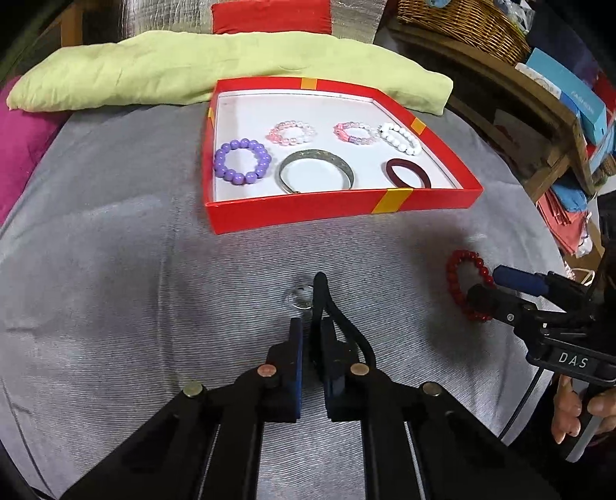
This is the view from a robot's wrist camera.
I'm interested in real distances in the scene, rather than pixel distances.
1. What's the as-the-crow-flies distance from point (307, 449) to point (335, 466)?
Approx. 21 millimetres.
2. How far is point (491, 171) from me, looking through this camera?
Approx. 317 millimetres.
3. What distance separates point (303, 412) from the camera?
Approx. 107 millimetres.
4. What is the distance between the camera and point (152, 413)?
Approx. 89 millimetres.
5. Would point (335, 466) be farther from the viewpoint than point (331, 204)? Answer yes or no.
No.
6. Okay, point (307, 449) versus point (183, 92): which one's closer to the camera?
Point (307, 449).
